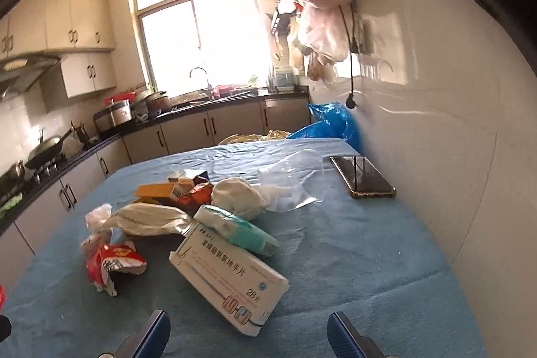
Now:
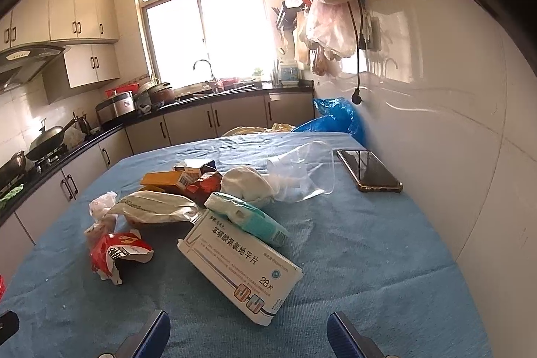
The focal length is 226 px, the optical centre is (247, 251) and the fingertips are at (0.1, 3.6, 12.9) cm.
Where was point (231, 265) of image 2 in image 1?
[219, 277]
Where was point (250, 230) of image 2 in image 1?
[237, 243]
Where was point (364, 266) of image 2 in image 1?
[355, 275]
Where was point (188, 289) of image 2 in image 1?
[180, 300]
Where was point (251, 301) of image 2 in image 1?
[238, 312]
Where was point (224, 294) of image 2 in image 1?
[213, 305]
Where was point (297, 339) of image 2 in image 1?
[285, 350]
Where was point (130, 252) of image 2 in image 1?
[124, 265]
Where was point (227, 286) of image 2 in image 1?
[216, 298]
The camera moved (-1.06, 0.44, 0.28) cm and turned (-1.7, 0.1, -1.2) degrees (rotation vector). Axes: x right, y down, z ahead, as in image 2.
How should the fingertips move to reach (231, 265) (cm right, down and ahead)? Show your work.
Same point in image 1: (219, 277)
Lens distortion: small
Without the rotation = (219, 277) rotated by (1.7, -0.1, 1.2) degrees = (218, 270)
Disparity in x = 218 - 231 = -13 px
Pixels from centre = 218 - 247 = -29 px
Depth = (focal length * move right - pixels from centre * move ahead) / disparity = (226 * (-1.06) - (-29) * 0.28) / (-13) = (-239.56 - (-8.12)) / (-13) = -231.44 / (-13) = 17.8 cm
Right of the camera = (x - centre x) * depth / focal length = (231 - 247) * 17.8 / 226 = -1.3 cm
Down from the camera = (y - centre y) * depth / focal length = (265 - 251) * 17.8 / 226 = 1.1 cm
From the fingertips = (right, down, depth) - fingertips = (-1.3, 1.1, 17.8) - (0.1, 3.6, 12.9) = (-1.4, -2.5, 4.9) cm
Between the fingers? no
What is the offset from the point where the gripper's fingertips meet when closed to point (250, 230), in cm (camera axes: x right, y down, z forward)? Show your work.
Same point in image 1: (237, 243)
Lens distortion: small
Without the rotation = (237, 243) rotated by (1.7, -0.1, 1.2) degrees = (237, 236)
Disparity in x = 237 - 250 = -13 px
Pixels from centre = 237 - 247 = -10 px
Depth = (focal length * move right - pixels from centre * move ahead) / disparity = (226 * (-1.06) - (-10) * 0.28) / (-13) = (-239.56 - (-2.8)) / (-13) = -236.76 / (-13) = 18.2 cm
Right of the camera = (x - centre x) * depth / focal length = (250 - 247) * 18.2 / 226 = 0.2 cm
Down from the camera = (y - centre y) * depth / focal length = (230 - 251) * 18.2 / 226 = -1.7 cm
From the fingertips = (right, down, depth) - fingertips = (0.2, -1.7, 18.2) - (0.1, 3.6, 12.9) = (0.1, -5.3, 5.3) cm
Between the fingers? no
